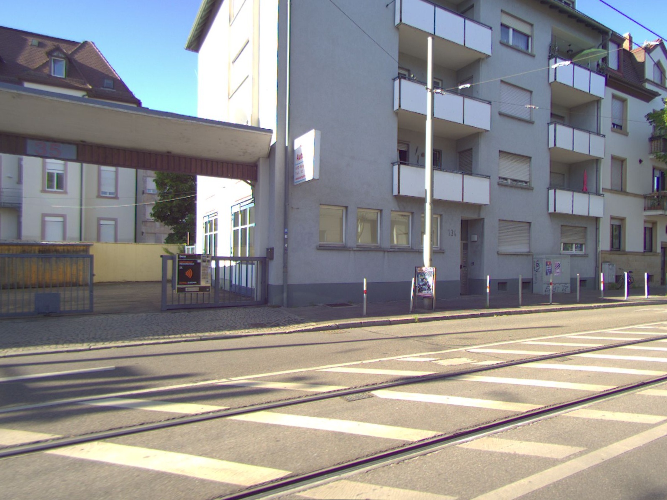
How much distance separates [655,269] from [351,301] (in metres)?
21.4

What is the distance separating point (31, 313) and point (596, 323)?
13540mm

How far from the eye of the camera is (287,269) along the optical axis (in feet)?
40.8

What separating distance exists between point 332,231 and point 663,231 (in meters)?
20.5

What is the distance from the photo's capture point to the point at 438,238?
15.5 metres

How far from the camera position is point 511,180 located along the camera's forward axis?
17762 mm

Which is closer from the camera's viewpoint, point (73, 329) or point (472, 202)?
point (73, 329)

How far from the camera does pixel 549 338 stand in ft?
25.3

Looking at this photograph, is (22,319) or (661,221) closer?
(22,319)

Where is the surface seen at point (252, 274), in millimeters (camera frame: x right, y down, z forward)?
(-2507, 738, 12750)

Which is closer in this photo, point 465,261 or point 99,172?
point 465,261

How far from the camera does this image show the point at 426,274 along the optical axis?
12.3 meters

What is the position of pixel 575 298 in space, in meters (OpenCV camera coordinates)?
(8.93, 1.72, 15.01)

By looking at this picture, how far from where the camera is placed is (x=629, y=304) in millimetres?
14378

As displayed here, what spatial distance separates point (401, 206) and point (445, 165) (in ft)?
13.7

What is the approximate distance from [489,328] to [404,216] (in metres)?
6.80

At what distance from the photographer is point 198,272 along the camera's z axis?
11.1m

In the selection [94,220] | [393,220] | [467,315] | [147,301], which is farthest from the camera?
[94,220]

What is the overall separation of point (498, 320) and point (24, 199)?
31.3 meters

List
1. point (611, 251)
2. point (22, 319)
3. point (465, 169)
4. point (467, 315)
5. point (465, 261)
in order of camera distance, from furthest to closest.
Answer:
1. point (611, 251)
2. point (465, 261)
3. point (465, 169)
4. point (467, 315)
5. point (22, 319)

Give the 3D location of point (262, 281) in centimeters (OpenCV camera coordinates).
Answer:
(-216, 93, 1253)

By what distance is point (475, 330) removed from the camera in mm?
8705

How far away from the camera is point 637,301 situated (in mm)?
15259
